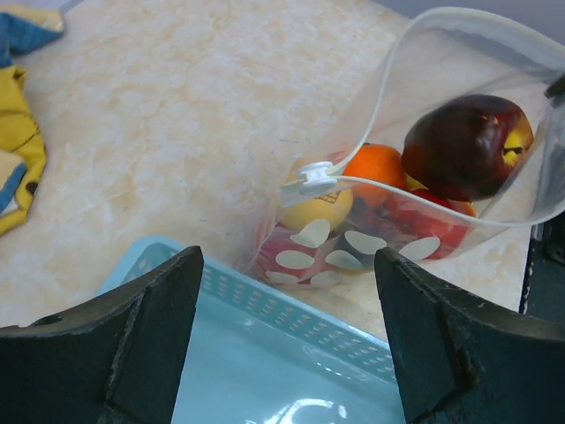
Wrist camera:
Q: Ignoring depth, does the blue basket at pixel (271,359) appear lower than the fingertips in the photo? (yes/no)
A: Yes.
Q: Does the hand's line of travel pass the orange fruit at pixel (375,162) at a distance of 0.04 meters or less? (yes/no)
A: No
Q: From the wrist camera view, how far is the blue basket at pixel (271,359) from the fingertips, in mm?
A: That's about 209 millimeters.
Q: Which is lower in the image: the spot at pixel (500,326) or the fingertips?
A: In the image, the spot at pixel (500,326) appears lower than the fingertips.
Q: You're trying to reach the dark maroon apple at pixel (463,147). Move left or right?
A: Right!
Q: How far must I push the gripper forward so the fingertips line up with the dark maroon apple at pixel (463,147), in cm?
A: 9.7 centimeters.
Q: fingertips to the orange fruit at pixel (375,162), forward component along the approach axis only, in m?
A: 0.121 meters along the approach axis.
